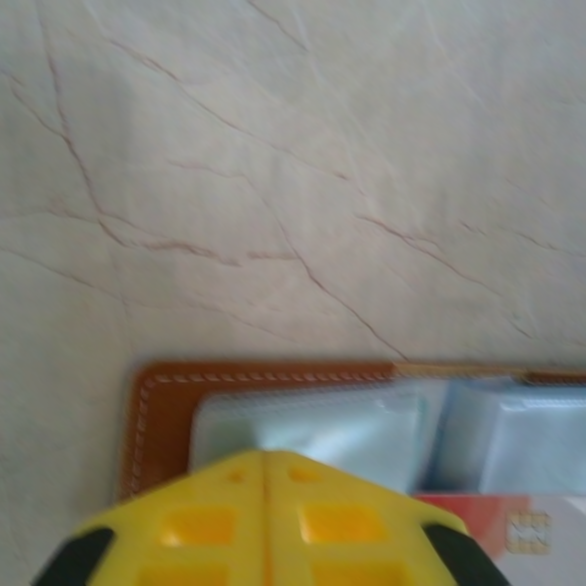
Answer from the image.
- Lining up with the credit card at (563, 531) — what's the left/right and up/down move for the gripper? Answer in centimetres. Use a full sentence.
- In the plane perpendicular to the gripper's axis, the tool must move to align with the credit card at (563, 531) by 6.5 cm right and 2.0 cm down.
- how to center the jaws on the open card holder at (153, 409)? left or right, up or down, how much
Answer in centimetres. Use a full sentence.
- For the TCP to aim directly at the open card holder at (153, 409), the required in-plane correction is 2.0 cm left and 1.6 cm up.
